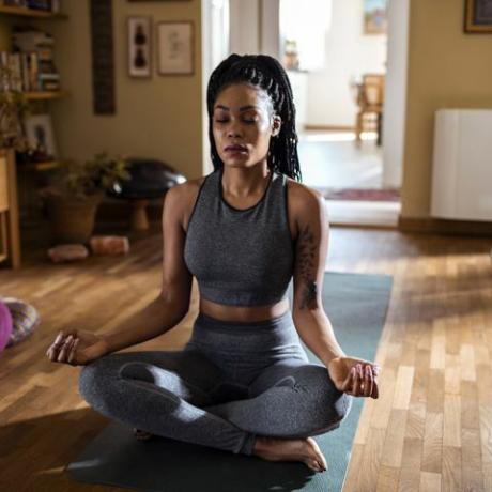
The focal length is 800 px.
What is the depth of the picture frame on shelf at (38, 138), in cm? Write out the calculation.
Edge pixels: (40, 114), (48, 157)
Real size: about 27.8 cm
Apparent size = sqrt((48 - 40)^2 + (157 - 114)^2) = 44 px
Depth = focal length * real size / apparent size = 800 * 27.8 / 44 = 505.5 cm
